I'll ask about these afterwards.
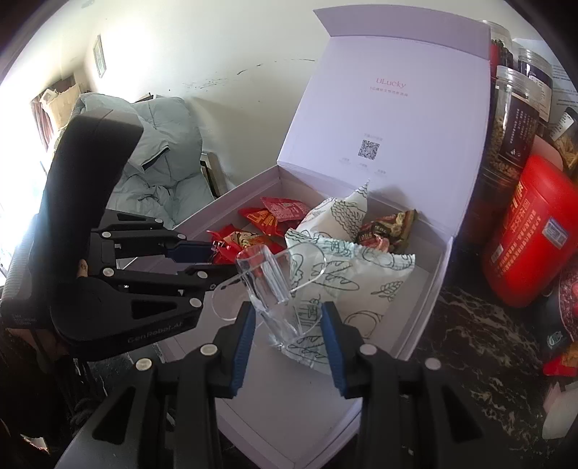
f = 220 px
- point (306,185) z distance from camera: 26 cm
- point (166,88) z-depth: 63 cm
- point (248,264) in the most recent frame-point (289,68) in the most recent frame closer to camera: point (248,264) in the most recent frame
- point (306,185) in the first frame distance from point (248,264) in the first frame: 16 cm
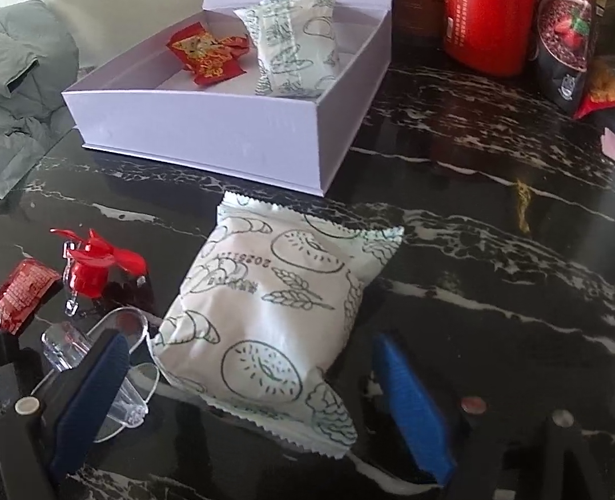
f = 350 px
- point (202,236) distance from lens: 19 cm
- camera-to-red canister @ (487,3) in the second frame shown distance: 25 cm
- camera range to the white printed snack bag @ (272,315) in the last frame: 11 cm
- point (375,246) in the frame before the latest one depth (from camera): 16 cm
